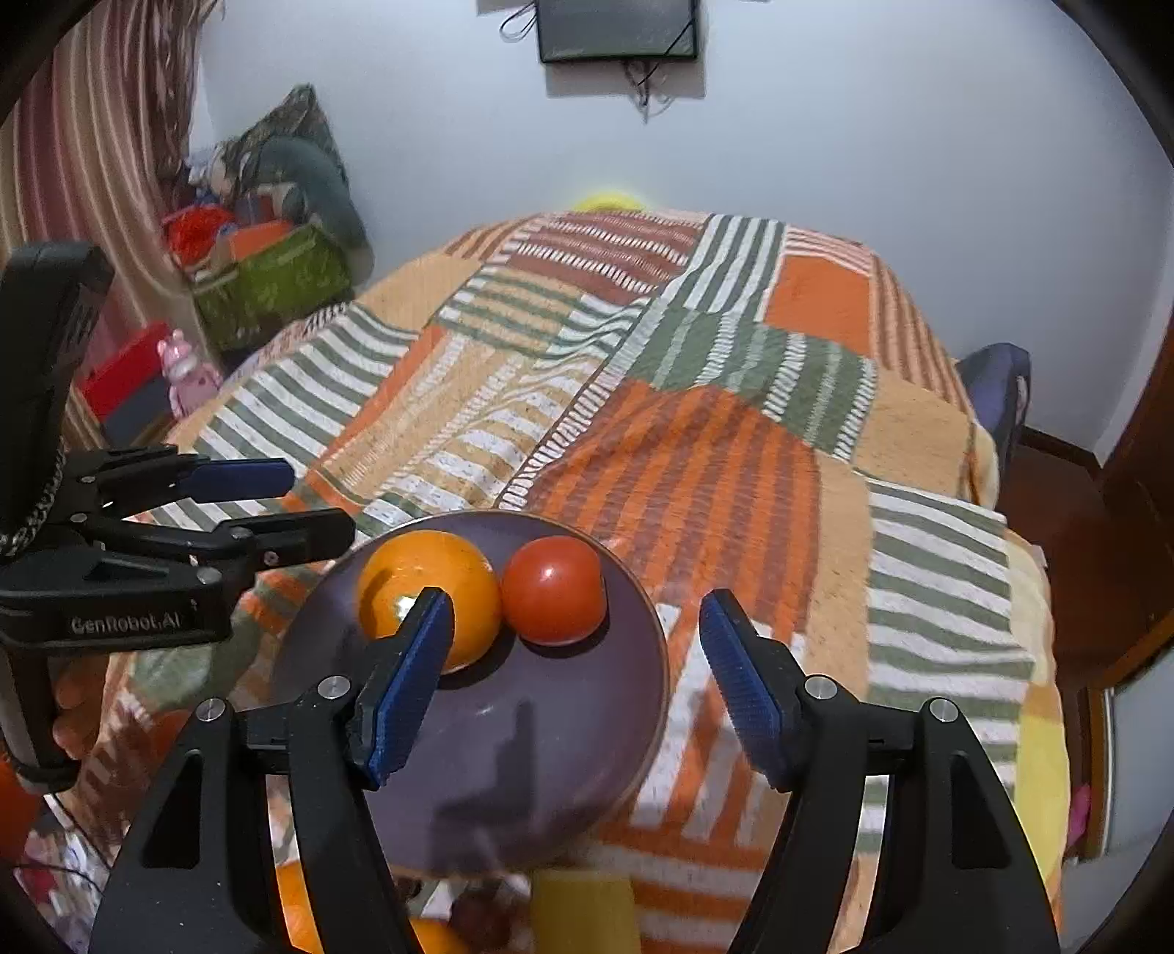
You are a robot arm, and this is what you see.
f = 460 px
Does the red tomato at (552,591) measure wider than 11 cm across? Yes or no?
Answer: No
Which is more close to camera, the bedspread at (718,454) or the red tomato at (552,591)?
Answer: The red tomato
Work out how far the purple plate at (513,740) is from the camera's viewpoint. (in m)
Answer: About 0.170 m
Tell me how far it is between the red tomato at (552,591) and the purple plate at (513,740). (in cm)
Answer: About 6.8 cm
